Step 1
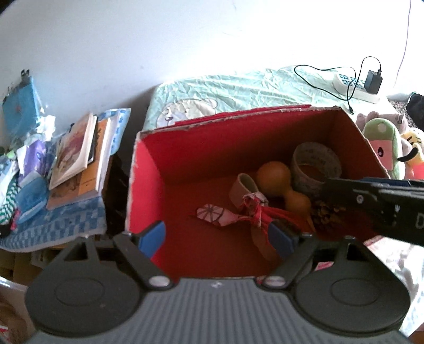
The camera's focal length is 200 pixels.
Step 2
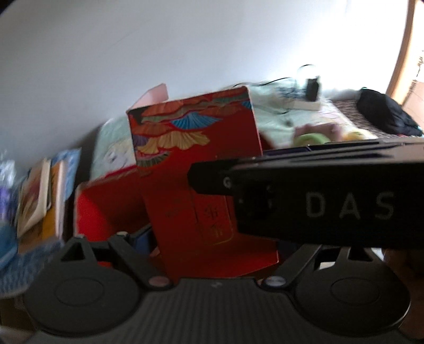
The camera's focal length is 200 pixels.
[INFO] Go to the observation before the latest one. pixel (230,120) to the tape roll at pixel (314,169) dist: 19.0 cm.
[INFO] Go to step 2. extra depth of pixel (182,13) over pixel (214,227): 26.7 cm.
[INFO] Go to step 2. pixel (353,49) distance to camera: 58.9 cm.
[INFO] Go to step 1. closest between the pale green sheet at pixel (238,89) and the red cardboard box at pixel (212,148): The red cardboard box.
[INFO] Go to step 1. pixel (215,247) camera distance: 26.9 cm.
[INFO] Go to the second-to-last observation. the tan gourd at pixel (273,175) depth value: 27.0 cm.
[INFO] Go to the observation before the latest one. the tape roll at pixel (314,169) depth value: 32.4 cm.
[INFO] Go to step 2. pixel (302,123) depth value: 49.4 cm.
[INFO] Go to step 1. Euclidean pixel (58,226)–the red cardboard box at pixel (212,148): 38.1 cm.
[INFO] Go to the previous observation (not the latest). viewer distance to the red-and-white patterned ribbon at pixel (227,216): 28.2 cm.
